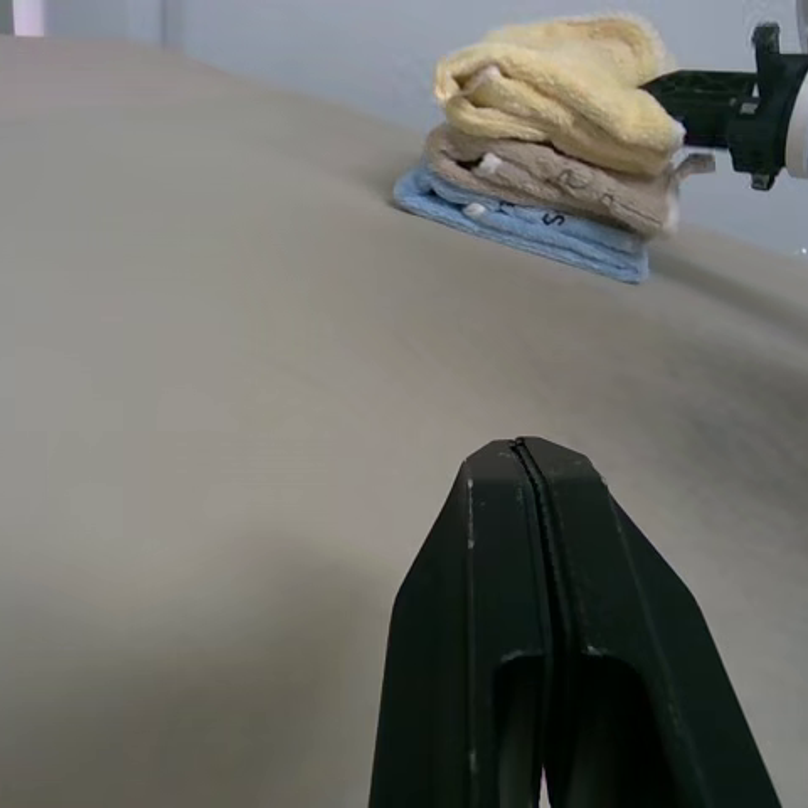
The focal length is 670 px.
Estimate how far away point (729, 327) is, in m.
0.377
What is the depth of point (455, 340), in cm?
26.6
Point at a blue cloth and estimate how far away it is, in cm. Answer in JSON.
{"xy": [590, 244], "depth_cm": 39.1}
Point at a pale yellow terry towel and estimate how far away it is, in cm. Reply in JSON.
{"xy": [556, 79], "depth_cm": 35.4}
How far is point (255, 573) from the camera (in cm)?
14.3
